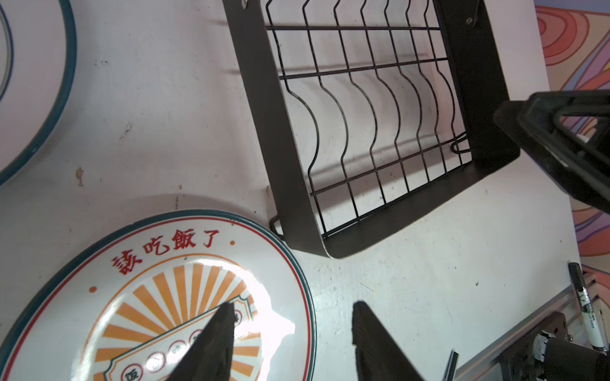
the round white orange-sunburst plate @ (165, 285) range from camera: 16.6 cm
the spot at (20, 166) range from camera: 12.0 cm
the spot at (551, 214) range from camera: 48.8 cm
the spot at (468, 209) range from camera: 35.2 cm
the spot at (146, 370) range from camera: 16.0 cm
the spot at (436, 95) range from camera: 29.7 cm
